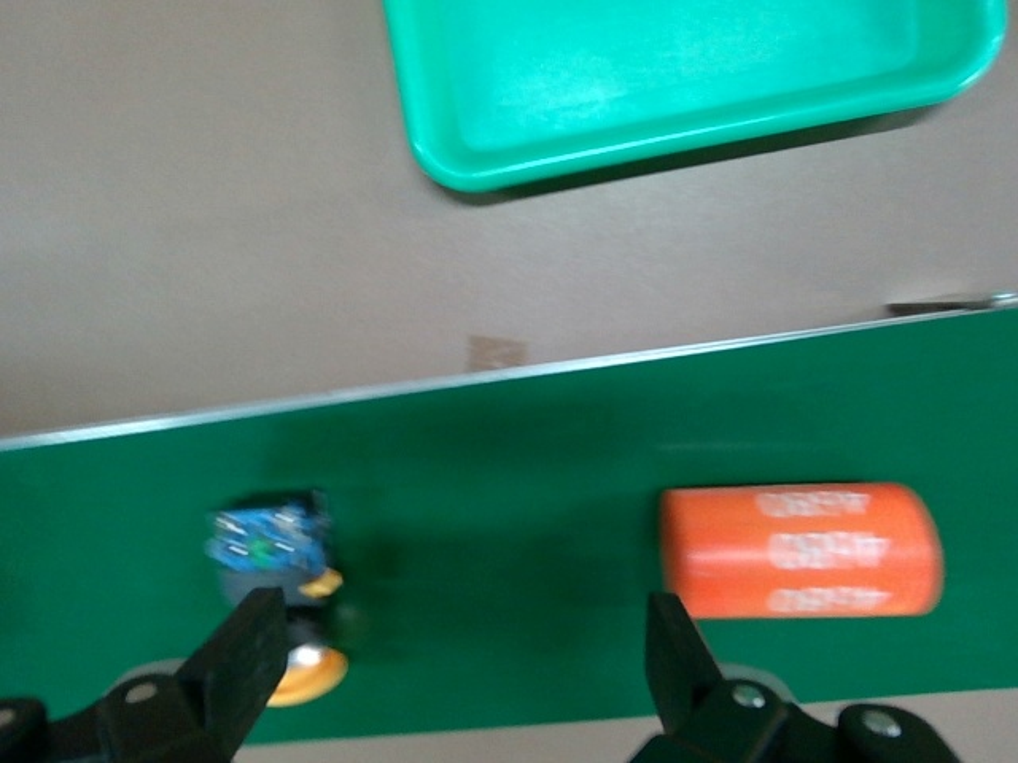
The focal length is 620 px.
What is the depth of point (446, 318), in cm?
31.1
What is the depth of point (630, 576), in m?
0.245
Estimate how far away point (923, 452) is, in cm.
23.1
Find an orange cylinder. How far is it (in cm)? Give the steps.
Location: (775, 549)
Edge pixels: (801, 486), (803, 616)
Apparent size = sqrt((803 - 801)^2 + (616 - 486)^2) = 130 px
Real size ≈ 4.6 cm
Depth = focal length * real size / apparent size = 620 * 4.6 / 130 = 21.9 cm
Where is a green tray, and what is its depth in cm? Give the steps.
Location: (520, 91)
Edge pixels: (401, 96), (951, 96)
Apparent size = 951 - 401 = 550 px
Real size ≈ 23.6 cm
Depth = focal length * real size / apparent size = 620 * 23.6 / 550 = 26.6 cm
